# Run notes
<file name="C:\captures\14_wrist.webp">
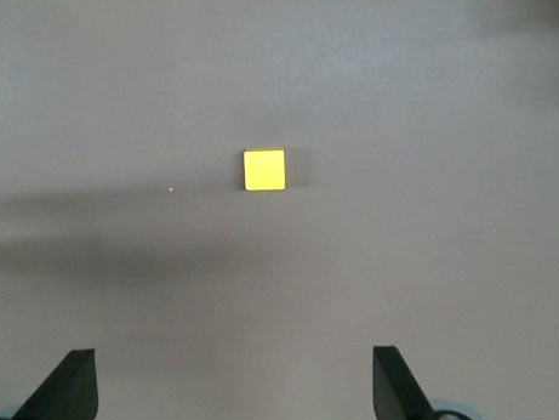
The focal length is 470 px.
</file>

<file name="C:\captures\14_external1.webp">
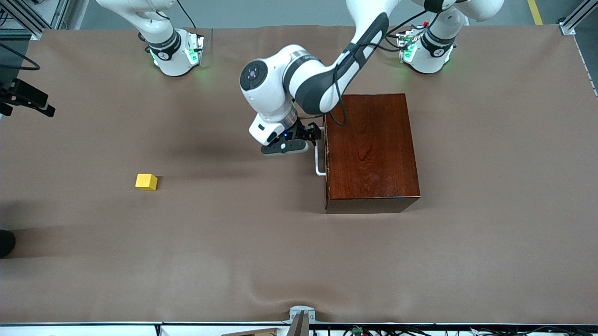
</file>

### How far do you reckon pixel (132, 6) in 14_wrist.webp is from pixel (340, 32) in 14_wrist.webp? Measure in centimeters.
26.9

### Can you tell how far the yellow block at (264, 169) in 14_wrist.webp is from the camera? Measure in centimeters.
58.0

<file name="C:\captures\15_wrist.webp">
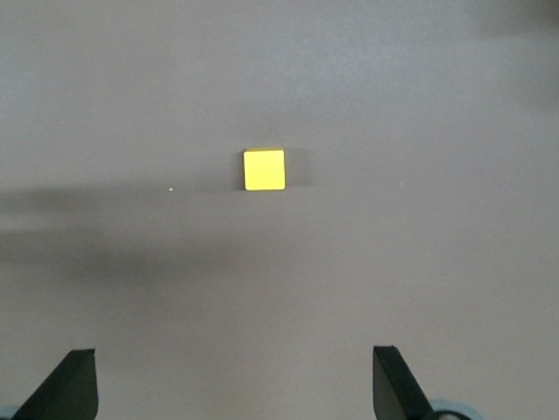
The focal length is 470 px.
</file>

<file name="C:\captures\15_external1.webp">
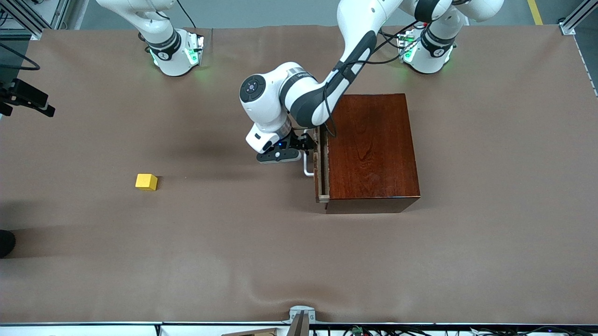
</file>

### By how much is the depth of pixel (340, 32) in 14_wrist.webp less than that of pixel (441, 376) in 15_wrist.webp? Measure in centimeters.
10.5

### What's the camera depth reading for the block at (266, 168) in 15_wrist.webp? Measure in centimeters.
58.0

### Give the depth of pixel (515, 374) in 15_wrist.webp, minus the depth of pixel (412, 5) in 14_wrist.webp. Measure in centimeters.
11.1

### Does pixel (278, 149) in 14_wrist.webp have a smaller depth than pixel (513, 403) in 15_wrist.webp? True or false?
true

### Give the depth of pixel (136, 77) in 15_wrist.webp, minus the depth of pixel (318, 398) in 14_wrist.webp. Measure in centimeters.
-10.1

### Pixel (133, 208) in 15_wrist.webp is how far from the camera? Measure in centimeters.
64.4

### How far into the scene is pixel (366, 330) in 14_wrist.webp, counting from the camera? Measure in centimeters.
68.2

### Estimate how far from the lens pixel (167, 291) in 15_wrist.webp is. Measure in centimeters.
67.0

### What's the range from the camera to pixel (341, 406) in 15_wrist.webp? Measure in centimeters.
70.8

